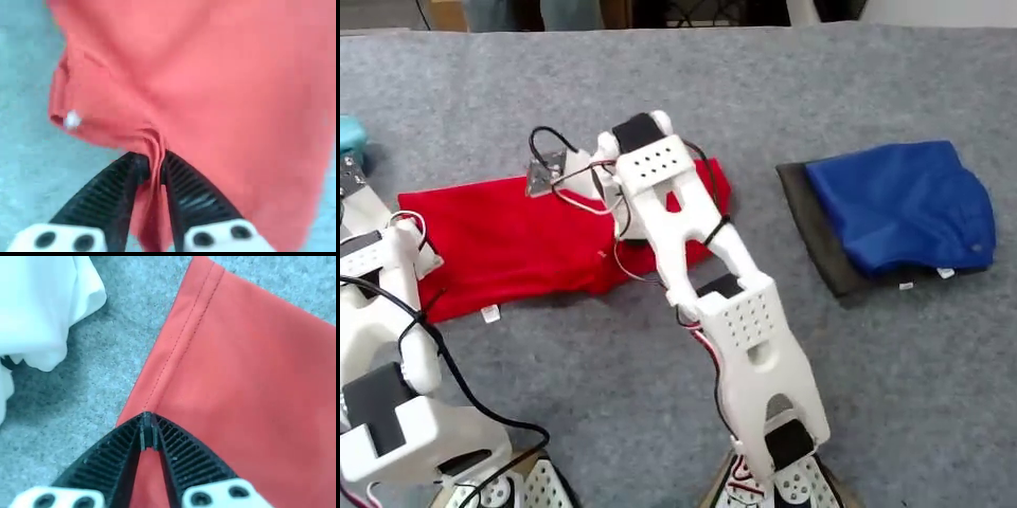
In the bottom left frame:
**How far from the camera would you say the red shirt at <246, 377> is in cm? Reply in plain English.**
From where the picture was taken, the red shirt at <246, 377> is about 13.8 centimeters away.

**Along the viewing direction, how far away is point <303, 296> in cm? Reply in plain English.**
The camera sees point <303, 296> at a depth of 14.4 centimeters.

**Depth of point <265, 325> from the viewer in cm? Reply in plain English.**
From the lens, point <265, 325> is about 13.7 centimeters away.

